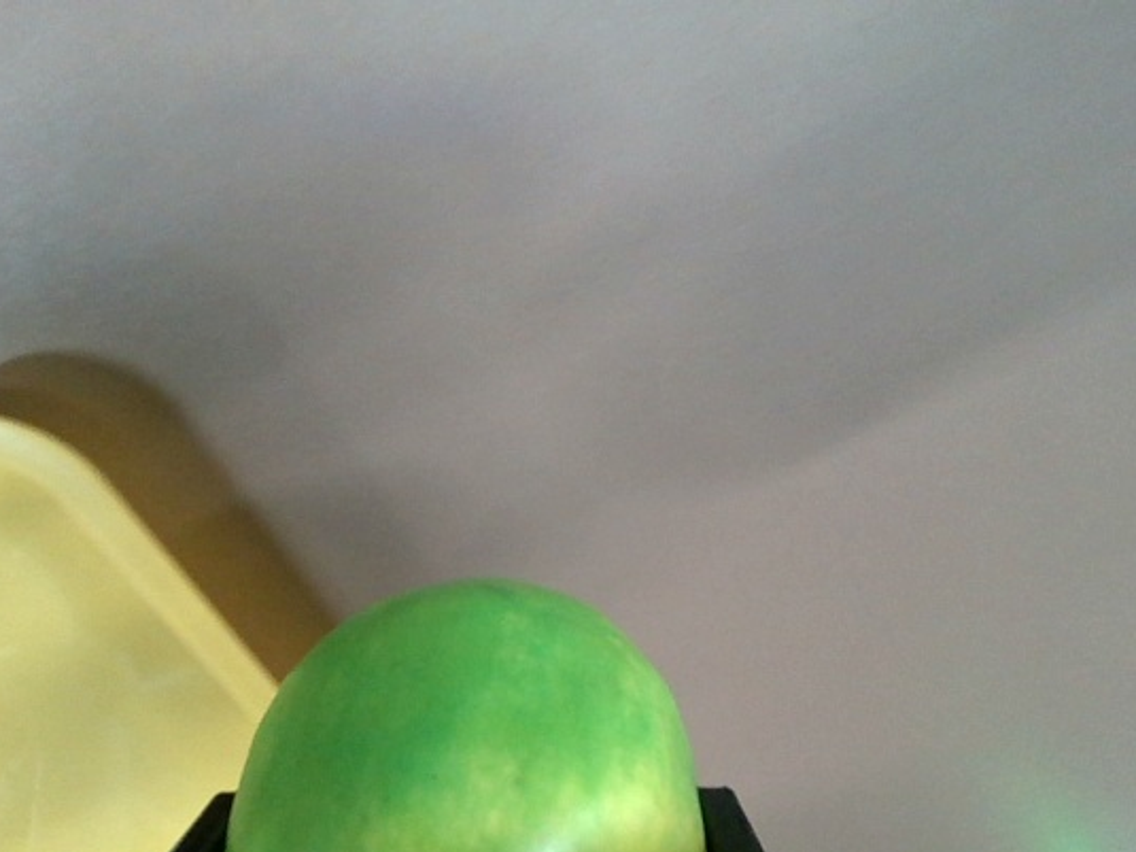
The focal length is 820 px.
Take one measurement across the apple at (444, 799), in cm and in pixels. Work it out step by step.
Actual size ≈ 7.3 cm
Endpoints: (236, 799), (697, 799)
Size in the image = 697 - 236 = 461 px
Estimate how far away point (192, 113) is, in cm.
21.4
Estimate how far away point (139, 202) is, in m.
0.224
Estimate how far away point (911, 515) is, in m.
0.304
